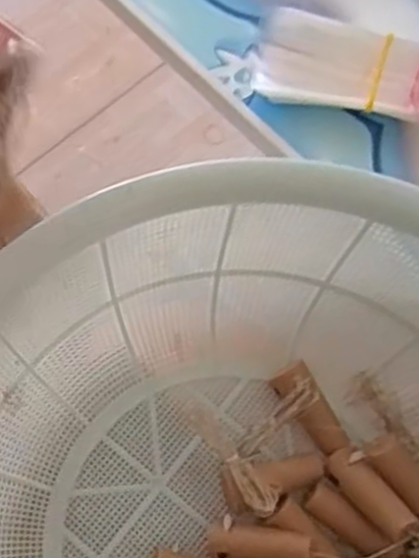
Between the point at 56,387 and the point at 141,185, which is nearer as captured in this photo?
the point at 141,185

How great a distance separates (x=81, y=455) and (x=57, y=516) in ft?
0.11

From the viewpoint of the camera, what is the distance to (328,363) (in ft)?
1.33

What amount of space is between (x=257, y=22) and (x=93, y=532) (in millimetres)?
290

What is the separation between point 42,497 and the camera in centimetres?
36.9

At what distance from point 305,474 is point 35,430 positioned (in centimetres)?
14.0

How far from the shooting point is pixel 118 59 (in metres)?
1.06

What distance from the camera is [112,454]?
383 millimetres

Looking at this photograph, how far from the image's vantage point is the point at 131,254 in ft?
1.10

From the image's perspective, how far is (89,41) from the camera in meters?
1.09

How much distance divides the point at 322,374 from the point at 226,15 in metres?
0.20

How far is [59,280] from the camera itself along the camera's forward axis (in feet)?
1.04

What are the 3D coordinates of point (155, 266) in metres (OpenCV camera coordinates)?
(-0.027, -0.006, 0.355)

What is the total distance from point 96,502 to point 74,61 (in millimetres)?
813

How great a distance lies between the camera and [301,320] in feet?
1.31

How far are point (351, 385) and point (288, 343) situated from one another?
41mm

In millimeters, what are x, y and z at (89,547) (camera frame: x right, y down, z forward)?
(-62, 140, 365)

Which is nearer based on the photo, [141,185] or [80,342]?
[141,185]

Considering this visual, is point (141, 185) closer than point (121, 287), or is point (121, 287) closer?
point (141, 185)

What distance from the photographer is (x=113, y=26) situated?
108.4 centimetres

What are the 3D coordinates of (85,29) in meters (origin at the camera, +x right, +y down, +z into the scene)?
(-0.186, -0.368, 1.094)
